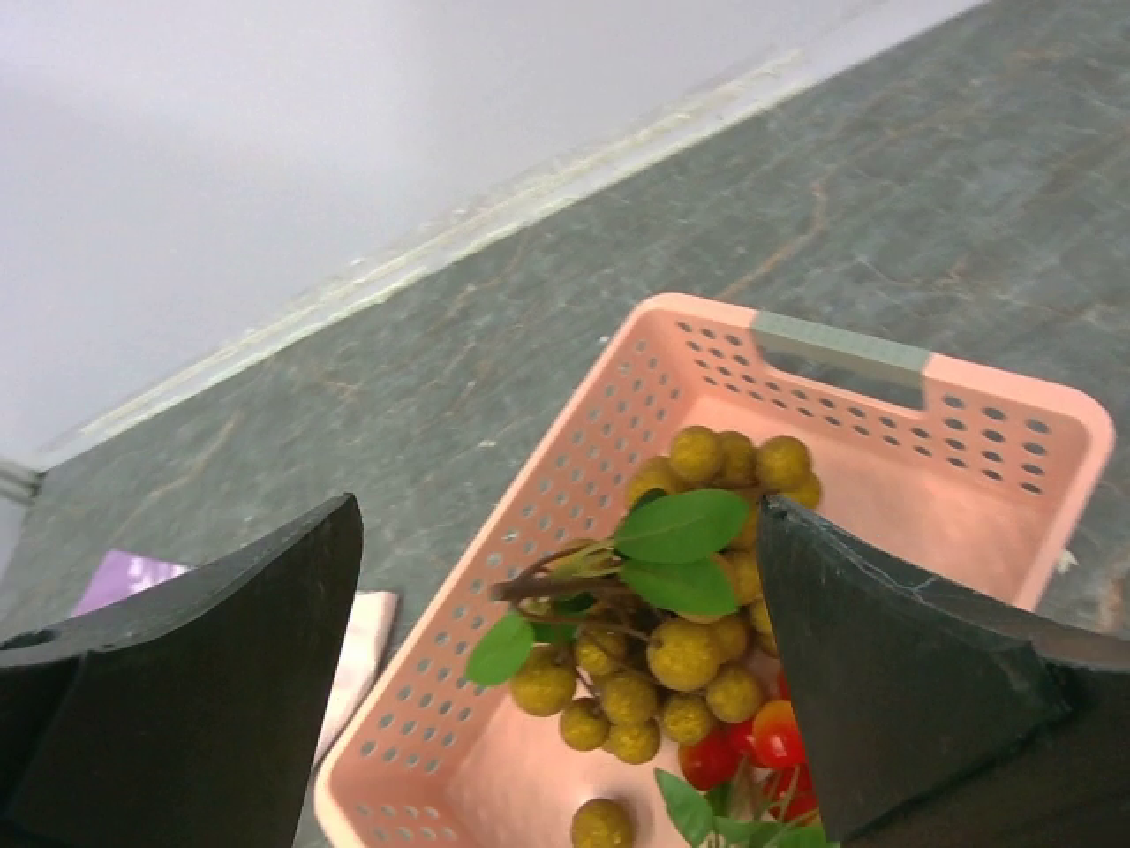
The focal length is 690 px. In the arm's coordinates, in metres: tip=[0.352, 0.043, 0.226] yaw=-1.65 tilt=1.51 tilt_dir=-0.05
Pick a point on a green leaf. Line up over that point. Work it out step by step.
Green leaf: pixel (680, 529)
Spot straight below the gripper: (765, 687)
Error right in the image ≈ -0.001 m
Error up in the image ≈ 0.032 m
Image right, in the arm's axes = (cos(yaw), sin(yaw)) = (cos(-1.65), sin(-1.65)) = (-0.079, -0.997)
Image up, in the arm's axes = (-sin(yaw), cos(yaw)) = (0.997, -0.079)
Move = error right × image right + error up × image up = -0.001 × (-0.079, -0.997) + 0.032 × (0.997, -0.079) = (0.032, -0.002) m
Target = tip + move = (0.352, 0.043) + (0.032, -0.002) = (0.384, 0.041) m
Length of the move = √(0.032² + (-0.002)²) = 0.032 m
Already lined up (within 0.02 m)? 0.032 ≥ 0.02, so no
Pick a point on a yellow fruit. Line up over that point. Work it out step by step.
Yellow fruit: pixel (684, 652)
Spot straight below the gripper: (765, 687)
Error right in the image ≈ -0.021 m
Error up in the image ≈ 0.007 m
Image right, in the arm's axes = (cos(yaw), sin(yaw)) = (cos(-1.65), sin(-1.65)) = (-0.079, -0.997)
Image up, in the arm's axes = (-sin(yaw), cos(yaw)) = (0.997, -0.079)
Move = error right × image right + error up × image up = -0.021 × (-0.079, -0.997) + 0.007 × (0.997, -0.079) = (0.009, 0.020) m
Target = tip + move = (0.352, 0.043) + (0.009, 0.020) = (0.361, 0.063) m
Length of the move = √(0.009² + 0.020²) = 0.022 m
Already lined up (within 0.02 m)? 0.022 ≥ 0.02, so no
